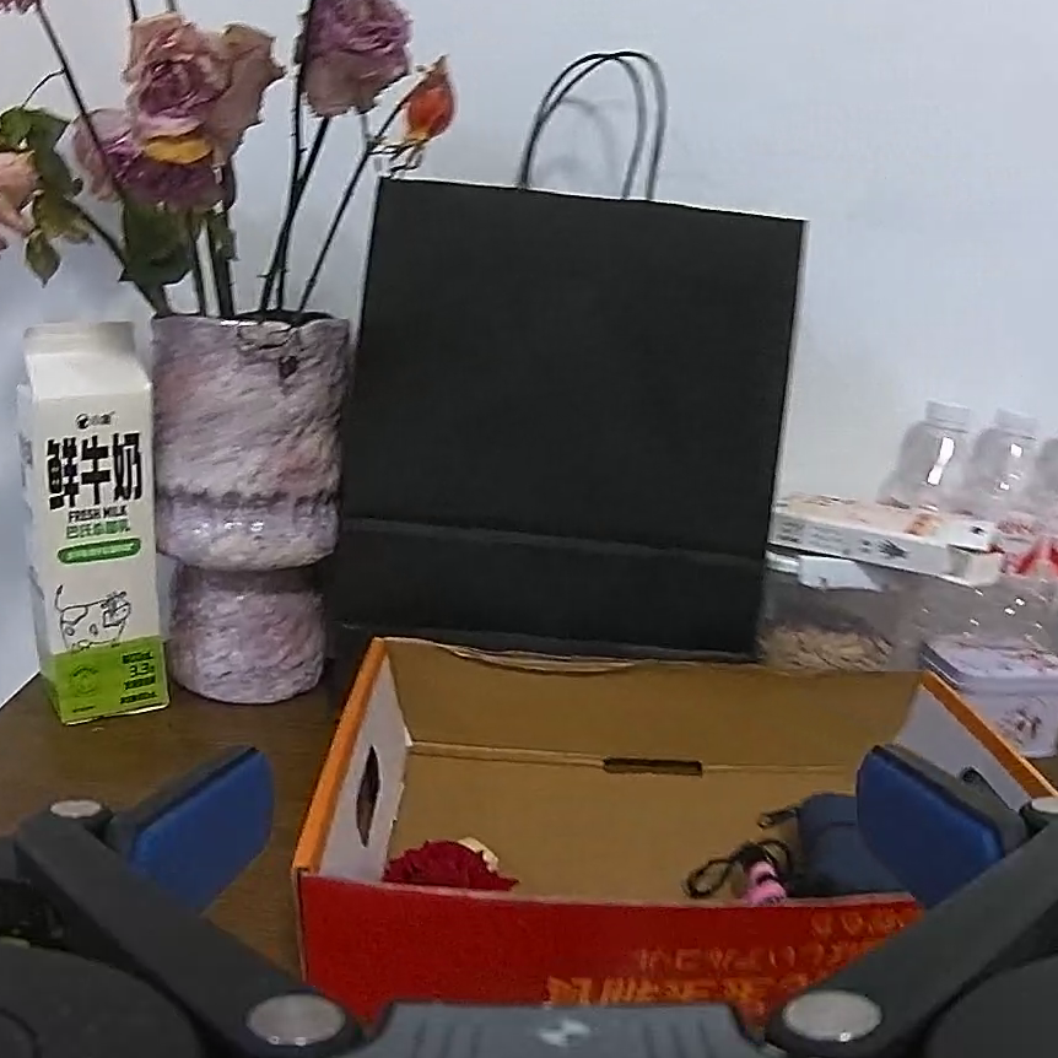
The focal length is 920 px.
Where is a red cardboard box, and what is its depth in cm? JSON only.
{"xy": [602, 781], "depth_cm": 51.0}
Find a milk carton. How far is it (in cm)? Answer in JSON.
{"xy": [82, 398], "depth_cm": 45.8}
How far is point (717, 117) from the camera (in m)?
0.592
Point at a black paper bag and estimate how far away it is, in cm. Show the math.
Location: (567, 398)
Endpoints: (346, 406), (777, 451)
Span in pixels = √((777 − 346)² + (451 − 406)²) = 433 px
Actual span ≈ 25.3 cm
Distance from the camera = focal length × actual span ÷ span in pixels = 920 × 25.3 ÷ 433 = 53.8 cm
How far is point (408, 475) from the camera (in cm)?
53.0
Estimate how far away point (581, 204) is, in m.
0.503
